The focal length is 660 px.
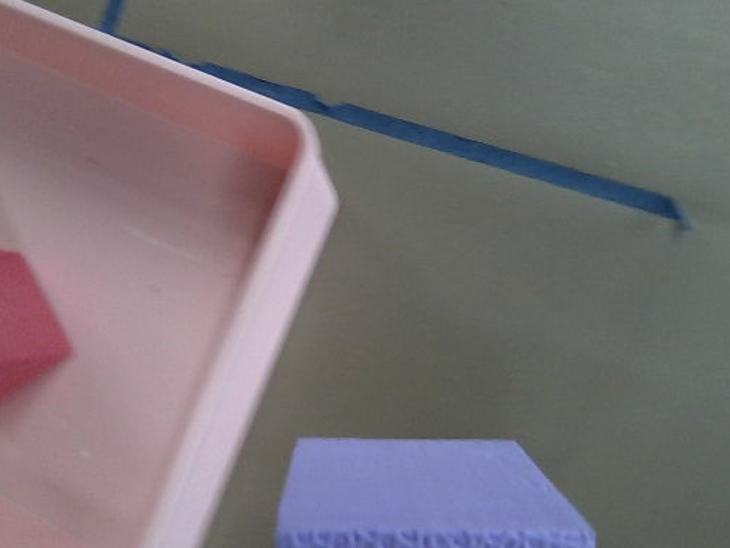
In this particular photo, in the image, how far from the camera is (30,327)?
339 mm

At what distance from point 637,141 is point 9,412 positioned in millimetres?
360

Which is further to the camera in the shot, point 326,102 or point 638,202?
point 326,102

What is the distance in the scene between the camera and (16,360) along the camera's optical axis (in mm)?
317

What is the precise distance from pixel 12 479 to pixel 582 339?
1.026 ft

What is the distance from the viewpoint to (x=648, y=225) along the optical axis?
0.321m

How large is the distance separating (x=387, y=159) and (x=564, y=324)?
121 mm

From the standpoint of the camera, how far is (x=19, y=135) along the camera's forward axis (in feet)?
1.231

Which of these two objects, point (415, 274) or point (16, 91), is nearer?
point (415, 274)

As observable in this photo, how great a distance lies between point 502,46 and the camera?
339mm

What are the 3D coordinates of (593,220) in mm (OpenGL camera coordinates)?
(111, 26, -325)

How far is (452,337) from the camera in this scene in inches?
13.07

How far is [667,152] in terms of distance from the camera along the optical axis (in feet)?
1.056

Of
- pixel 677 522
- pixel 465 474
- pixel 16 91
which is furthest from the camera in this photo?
pixel 16 91

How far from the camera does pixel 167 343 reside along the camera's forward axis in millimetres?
350

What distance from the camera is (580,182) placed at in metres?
0.328

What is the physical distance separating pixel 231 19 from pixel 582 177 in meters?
0.206

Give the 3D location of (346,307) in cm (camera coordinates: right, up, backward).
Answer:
(-1.0, -1.7, -34.0)

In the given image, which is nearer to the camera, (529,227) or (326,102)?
(529,227)

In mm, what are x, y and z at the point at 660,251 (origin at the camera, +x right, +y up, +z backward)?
(142, 11, -319)

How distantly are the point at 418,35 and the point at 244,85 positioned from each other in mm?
97

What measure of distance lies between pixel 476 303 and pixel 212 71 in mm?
192

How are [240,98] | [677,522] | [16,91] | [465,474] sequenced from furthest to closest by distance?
[16,91], [677,522], [240,98], [465,474]
